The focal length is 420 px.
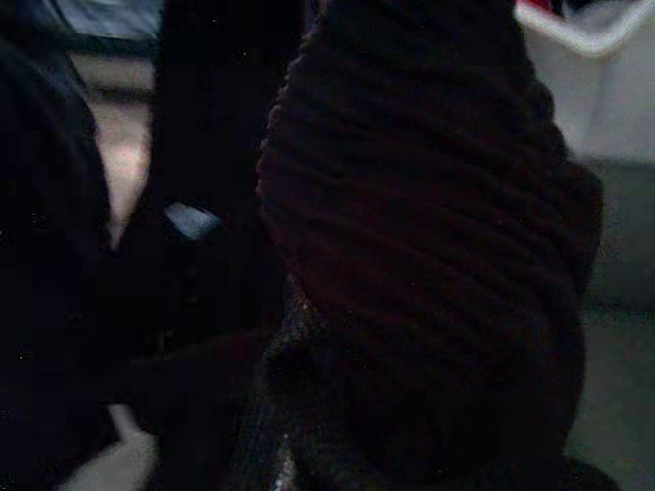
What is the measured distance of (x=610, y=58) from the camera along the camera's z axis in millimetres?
373

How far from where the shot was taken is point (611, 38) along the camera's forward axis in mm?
354

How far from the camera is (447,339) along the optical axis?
6.1 centimetres

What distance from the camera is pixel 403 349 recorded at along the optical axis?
61 millimetres

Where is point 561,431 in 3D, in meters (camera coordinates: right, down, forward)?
(0.038, 0.031, 0.067)

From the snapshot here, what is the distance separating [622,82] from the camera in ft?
1.276

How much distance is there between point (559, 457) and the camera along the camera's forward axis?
6.3 centimetres

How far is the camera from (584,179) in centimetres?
7.2

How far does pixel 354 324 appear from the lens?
6.3cm

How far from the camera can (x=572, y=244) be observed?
7.0 centimetres
